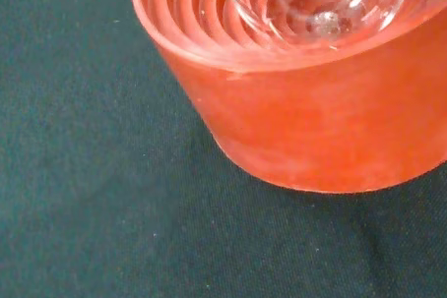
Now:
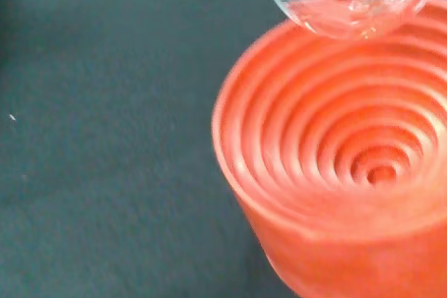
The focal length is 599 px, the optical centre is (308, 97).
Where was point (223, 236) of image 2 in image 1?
[168, 122]
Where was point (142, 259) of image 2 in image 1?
[77, 152]
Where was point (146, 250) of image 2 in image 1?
[82, 143]
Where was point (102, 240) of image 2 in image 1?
[35, 138]
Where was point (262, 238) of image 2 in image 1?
[195, 100]
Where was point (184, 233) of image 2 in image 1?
[125, 123]
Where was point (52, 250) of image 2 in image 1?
out of view
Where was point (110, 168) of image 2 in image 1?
[47, 67]
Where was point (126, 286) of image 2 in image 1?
[59, 181]
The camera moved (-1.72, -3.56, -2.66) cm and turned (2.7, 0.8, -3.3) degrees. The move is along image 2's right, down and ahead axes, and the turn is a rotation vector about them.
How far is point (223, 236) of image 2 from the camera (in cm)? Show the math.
In image 1: (168, 122)
Lens distortion: small
Corrected for the turn = (168, 122) rotated by (-2.7, -0.8, 3.3) degrees = (157, 142)
Parallax in y = 142 − 236 = -94 px
Pixels from centre = 142 − 97 = 45 px
Depth = (focal length × move down − pixels from centre × move ahead) / parallax = (599 × (-3.56) − 45 × (-2.66)) / (-94) = (-2132.44 − (-119.7)) / (-94) = -2012.74 / (-94) = 21.4 cm
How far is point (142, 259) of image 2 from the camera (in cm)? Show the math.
In image 1: (77, 152)
Lens distortion: small
Corrected for the turn = (77, 152) rotated by (-2.7, -0.8, 3.3) degrees = (63, 167)
Parallax in y = 167 − 259 = -92 px
Pixels from centre = 167 − 97 = 70 px
Depth = (focal length × move down − pixels from centre × move ahead) / parallax = (599 × (-3.56) − 70 × (-2.66)) / (-92) = (-2132.44 − (-186.2)) / (-92) = -1946.24 / (-92) = 21.2 cm
